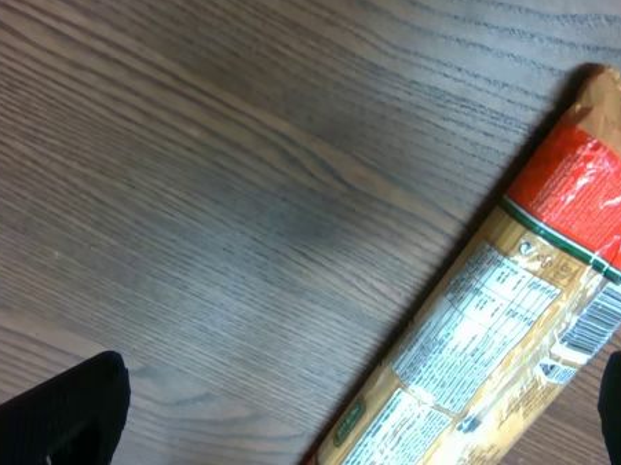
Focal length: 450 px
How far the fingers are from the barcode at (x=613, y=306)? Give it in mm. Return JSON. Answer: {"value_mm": 158}
